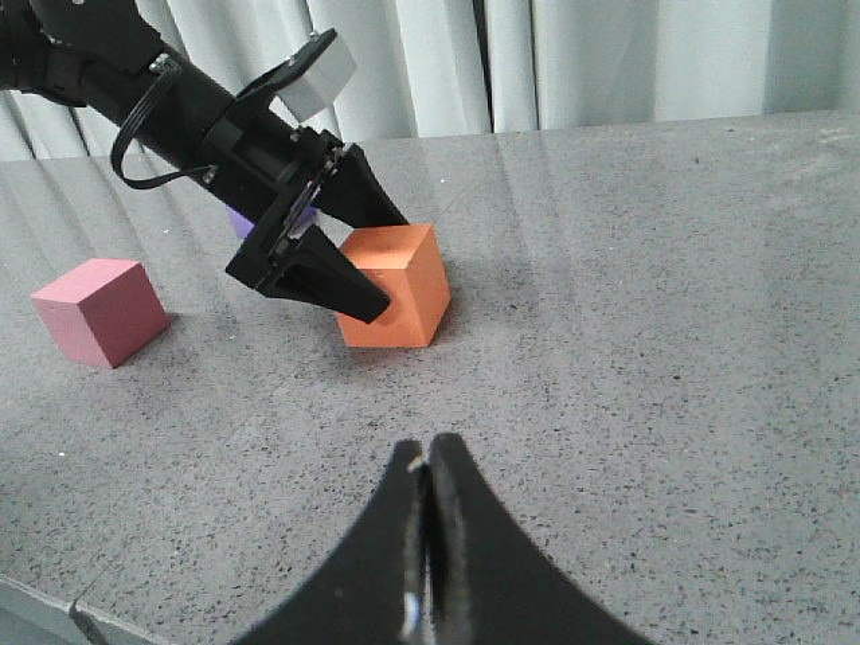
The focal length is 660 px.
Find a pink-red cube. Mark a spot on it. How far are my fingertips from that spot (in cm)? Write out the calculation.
Where the fingertips would meet: at (442, 488), depth ≈ 11.7 cm
Pink-red cube: at (100, 309), depth ≈ 47.8 cm
Ahead = object depth - fingertip depth = 47.8 - 11.7 = 36.1 cm
Right of the fingertips ≈ -23.6 cm
Down from the fingertips ≈ -3.0 cm
Total distance = √(ahead² + right² + down²) = √(36.1² + (-23.6)² + (-3.0)²) = 43.2 cm
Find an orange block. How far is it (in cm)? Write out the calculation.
Pixel: (398, 255)
Opposite edges: (393, 226), (393, 346)
Size in pixels = 346 - 226 = 120 px
Physical size ≈ 8.1 cm
Distance from the camera = focal length × physical size / size in pixels = 660 × 8.1 / 120 = 44.5 cm
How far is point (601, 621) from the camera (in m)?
0.063
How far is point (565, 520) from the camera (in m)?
0.293
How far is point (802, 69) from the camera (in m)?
0.627
